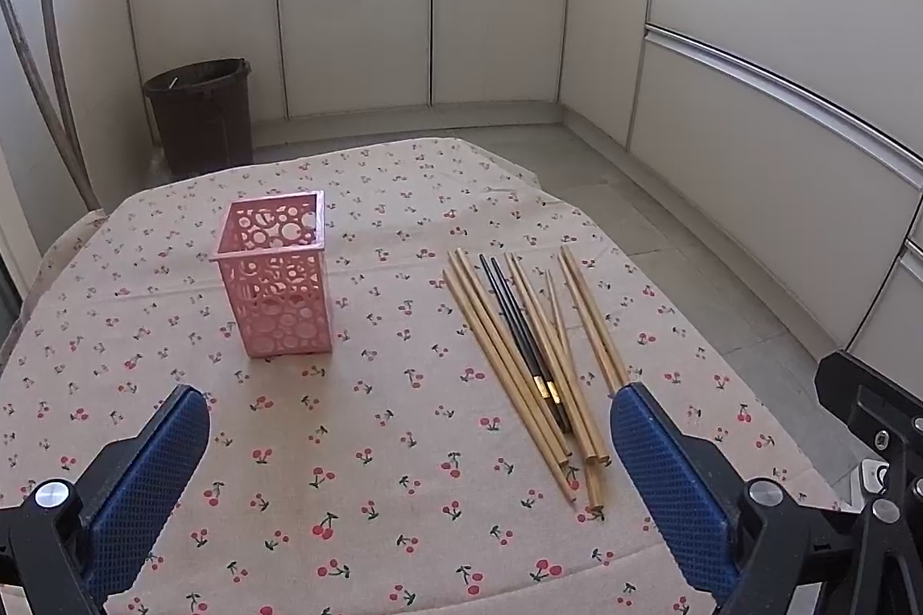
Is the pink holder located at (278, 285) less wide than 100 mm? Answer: yep
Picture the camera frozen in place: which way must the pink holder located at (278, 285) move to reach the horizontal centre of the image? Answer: right
